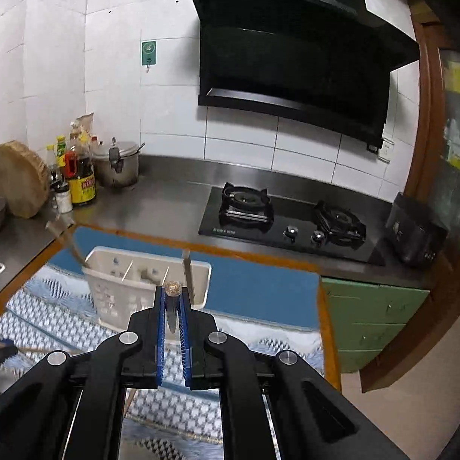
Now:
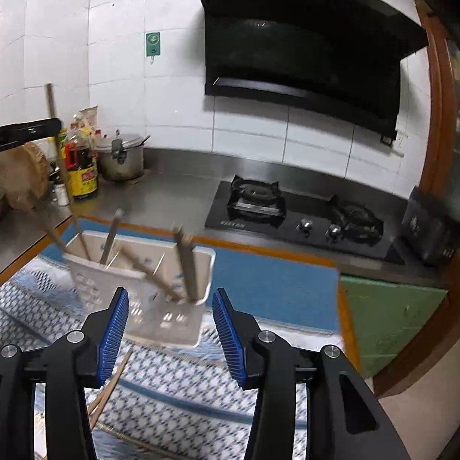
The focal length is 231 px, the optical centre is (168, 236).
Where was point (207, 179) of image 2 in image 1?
[199, 185]
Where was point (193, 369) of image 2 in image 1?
hidden
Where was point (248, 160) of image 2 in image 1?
[238, 166]
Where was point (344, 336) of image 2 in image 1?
[322, 334]
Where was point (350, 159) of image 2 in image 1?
[336, 166]
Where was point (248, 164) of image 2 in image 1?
[238, 171]
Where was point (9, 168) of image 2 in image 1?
[10, 177]
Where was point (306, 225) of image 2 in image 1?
[292, 231]
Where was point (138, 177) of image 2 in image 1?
[133, 184]
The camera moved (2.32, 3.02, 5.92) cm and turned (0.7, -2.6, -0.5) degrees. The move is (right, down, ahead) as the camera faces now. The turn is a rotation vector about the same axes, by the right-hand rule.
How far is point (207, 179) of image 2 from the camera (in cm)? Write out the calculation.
Same point in image 1: (199, 185)
Lens distortion: small
Corrected for the turn = (199, 185) rotated by (-0.7, 2.6, 0.5) degrees = (210, 188)
Shift in y = 188 - 179 = 9 px, too small to triangulate
Depth ≈ 101.8 cm
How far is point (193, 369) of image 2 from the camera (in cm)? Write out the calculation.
Same point in image 1: hidden, so can't triangulate
Depth ≈ 28.3 cm
